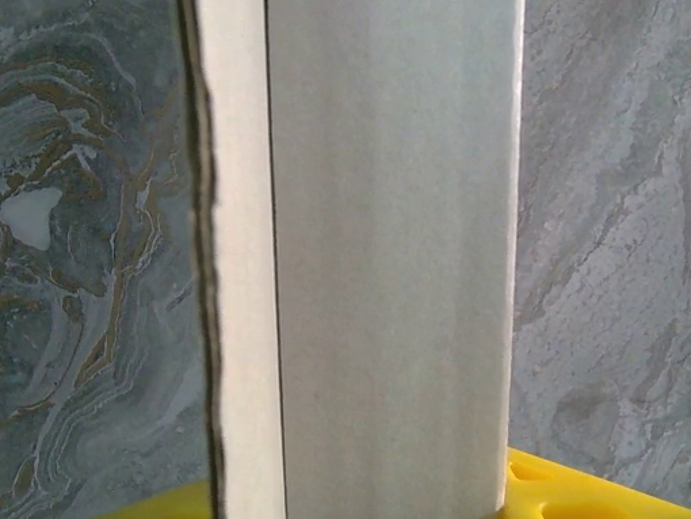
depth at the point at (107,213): 187 millimeters
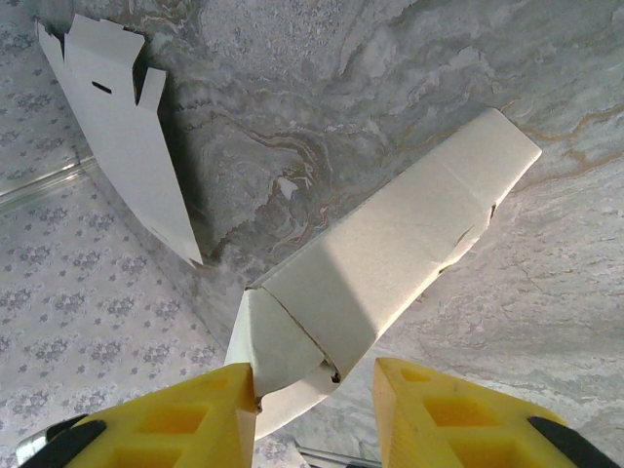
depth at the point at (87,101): 424 millimeters
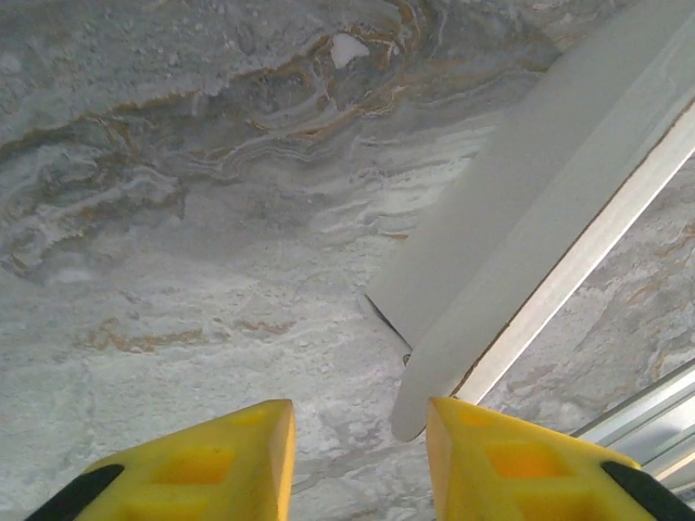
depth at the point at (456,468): 66 millimeters
